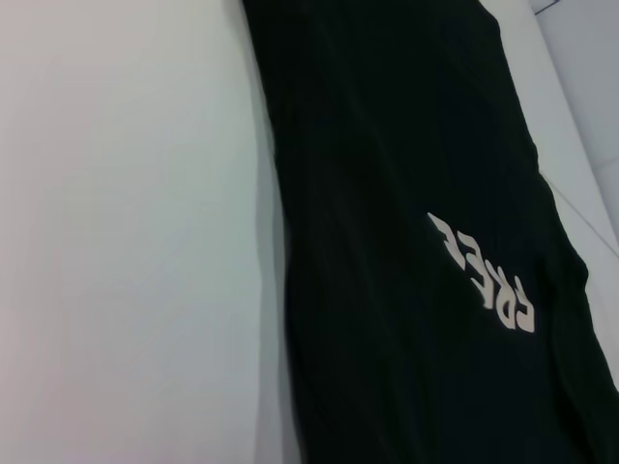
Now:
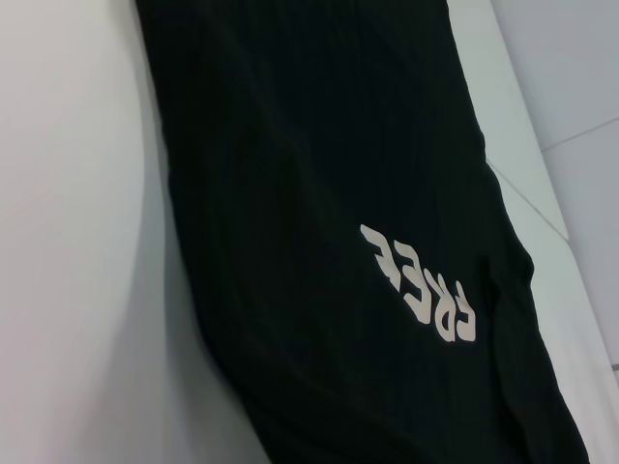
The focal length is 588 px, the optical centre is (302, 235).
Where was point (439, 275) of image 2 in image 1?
[499, 267]
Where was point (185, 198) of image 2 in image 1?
[288, 169]
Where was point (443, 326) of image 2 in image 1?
[504, 313]
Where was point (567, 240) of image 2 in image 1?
[618, 255]
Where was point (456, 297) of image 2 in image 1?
[515, 289]
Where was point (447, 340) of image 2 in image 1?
[508, 327]
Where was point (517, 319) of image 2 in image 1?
[574, 318]
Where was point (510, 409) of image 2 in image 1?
[568, 398]
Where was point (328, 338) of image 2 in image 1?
[406, 301]
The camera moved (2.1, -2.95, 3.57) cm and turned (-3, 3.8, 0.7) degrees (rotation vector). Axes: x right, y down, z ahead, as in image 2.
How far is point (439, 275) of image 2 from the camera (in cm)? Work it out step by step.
In image 1: (499, 267)
Lens distortion: small
With the camera's turn undone = (499, 267) rotated by (3, -3.8, -0.7) degrees = (456, 234)
Disparity in y = 234 - 275 = -41 px
Pixels from centre = 234 - 235 = -1 px
Depth = (focal length * move down - pixels from centre * move ahead) / disparity = (588 * (-2.95) - (-1) * 3.57) / (-41) = (-1734.6 - (-3.57)) / (-41) = -1731.03 / (-41) = 42.2 cm
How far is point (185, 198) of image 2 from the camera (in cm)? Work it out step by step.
In image 1: (288, 169)
Lens distortion: small
With the camera's turn undone = (288, 169) rotated by (3, -3.8, -0.7) degrees = (248, 138)
Disparity in x = 248 - 185 = 63 px
Pixels from centre = 248 - 302 = -54 px
Depth = (focal length * move right - pixels from centre * move ahead) / disparity = (588 * 2.1 - (-54) * 3.57) / 63 = (1234.8 - (-192.78)) / 63 = 1427.58 / 63 = 22.7 cm
